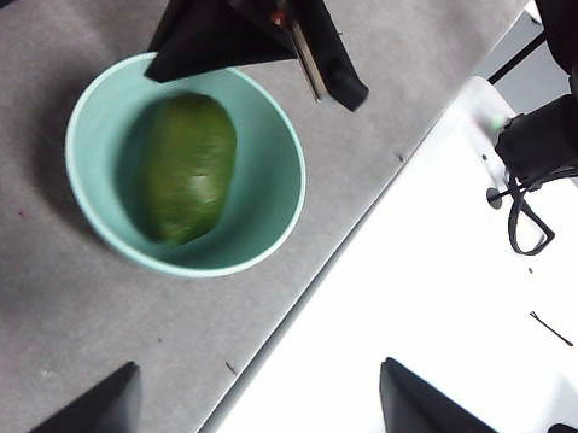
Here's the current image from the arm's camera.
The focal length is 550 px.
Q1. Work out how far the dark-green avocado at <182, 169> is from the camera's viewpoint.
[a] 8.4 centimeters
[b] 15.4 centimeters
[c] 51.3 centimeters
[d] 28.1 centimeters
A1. d

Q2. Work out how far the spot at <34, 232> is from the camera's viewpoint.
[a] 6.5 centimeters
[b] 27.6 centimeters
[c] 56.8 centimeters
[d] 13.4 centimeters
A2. b

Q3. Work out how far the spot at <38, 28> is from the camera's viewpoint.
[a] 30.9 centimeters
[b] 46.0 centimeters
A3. a

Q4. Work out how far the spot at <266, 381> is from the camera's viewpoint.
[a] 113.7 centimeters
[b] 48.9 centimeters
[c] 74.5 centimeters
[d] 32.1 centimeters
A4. d

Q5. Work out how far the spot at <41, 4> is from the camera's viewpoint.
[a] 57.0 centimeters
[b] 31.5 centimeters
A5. b

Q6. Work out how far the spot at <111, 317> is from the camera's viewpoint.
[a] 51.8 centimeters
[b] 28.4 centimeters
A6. b

